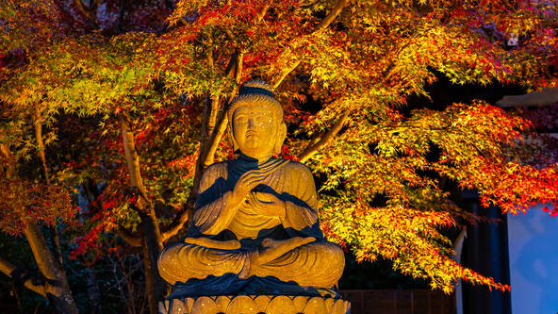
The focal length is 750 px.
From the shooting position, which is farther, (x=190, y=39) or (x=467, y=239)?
(x=467, y=239)

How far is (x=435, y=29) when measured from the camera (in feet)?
26.5

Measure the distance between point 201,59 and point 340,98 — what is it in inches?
64.1

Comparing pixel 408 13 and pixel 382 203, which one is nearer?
pixel 408 13

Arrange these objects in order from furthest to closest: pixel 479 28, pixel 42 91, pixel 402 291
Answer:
pixel 402 291 → pixel 479 28 → pixel 42 91

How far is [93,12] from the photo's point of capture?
9724 mm

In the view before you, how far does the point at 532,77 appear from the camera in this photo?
9559mm

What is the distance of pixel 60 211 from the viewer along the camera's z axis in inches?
337

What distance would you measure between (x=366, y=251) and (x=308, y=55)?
268 cm

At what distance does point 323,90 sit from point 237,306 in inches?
187

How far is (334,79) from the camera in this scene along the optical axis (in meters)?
8.35

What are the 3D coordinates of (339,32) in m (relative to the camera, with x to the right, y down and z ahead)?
(0.73, -1.50, 9.05)

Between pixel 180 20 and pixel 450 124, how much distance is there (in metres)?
3.40

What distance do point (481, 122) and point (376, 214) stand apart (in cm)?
167

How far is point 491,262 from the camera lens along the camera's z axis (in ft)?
34.5

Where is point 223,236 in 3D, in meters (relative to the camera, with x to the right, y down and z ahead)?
(-0.40, 0.58, 5.47)

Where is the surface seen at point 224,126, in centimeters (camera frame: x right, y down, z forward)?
(-57, -32, 789)

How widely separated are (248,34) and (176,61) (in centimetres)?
82

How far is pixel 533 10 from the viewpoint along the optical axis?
9.08m

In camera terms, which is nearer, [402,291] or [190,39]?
[190,39]

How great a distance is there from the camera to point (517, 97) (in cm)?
1115

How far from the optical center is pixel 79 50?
793cm

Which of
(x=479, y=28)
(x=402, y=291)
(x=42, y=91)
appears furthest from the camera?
(x=402, y=291)
